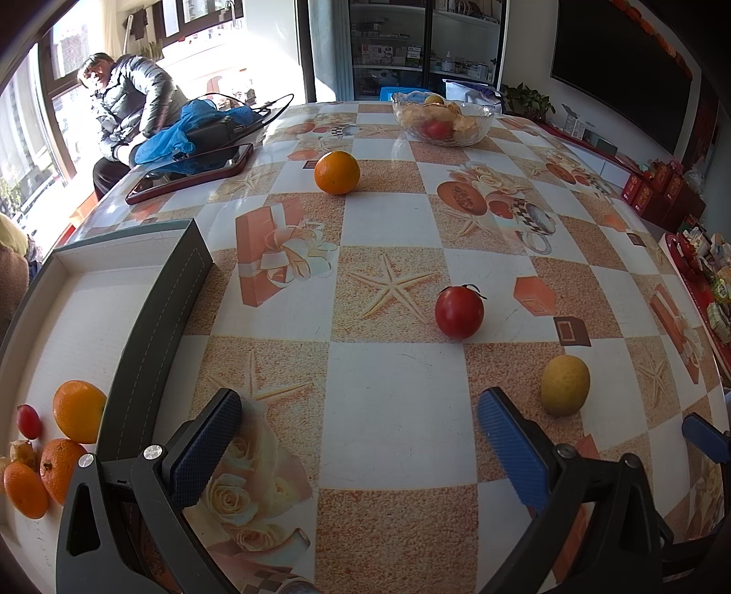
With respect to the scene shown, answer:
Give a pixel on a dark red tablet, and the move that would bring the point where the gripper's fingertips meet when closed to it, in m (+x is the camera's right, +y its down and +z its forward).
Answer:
(192, 172), offset (-0.180, -0.187, 0.109)

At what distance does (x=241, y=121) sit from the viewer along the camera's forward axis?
31.1 centimetres

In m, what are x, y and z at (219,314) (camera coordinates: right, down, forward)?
(-0.074, 0.002, 0.137)

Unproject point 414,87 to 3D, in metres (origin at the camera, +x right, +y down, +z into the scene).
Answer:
(0.338, -1.355, 1.271)

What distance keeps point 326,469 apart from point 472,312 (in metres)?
0.088

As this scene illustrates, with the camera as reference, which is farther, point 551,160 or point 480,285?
point 551,160

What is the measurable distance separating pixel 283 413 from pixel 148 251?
0.148 m

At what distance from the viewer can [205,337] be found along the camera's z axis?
0.129m

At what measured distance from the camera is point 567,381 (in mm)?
92

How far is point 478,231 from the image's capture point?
175 mm

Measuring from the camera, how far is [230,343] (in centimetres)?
12.7

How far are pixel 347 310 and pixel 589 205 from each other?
0.296m

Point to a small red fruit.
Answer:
(29, 419)

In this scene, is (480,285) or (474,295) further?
(480,285)

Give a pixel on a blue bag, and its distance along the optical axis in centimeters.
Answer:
(172, 139), 25.5 centimeters

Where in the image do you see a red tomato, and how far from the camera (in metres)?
(458, 312), 0.116 metres

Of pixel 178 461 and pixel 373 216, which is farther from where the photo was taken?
pixel 373 216

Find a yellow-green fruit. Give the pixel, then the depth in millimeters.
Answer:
[565, 385], 92 millimeters

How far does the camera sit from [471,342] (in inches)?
4.99

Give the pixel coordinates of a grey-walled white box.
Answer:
(174, 293)

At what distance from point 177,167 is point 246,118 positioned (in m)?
0.133

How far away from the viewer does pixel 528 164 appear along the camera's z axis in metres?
0.260

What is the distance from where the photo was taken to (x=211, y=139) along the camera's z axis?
26.9cm
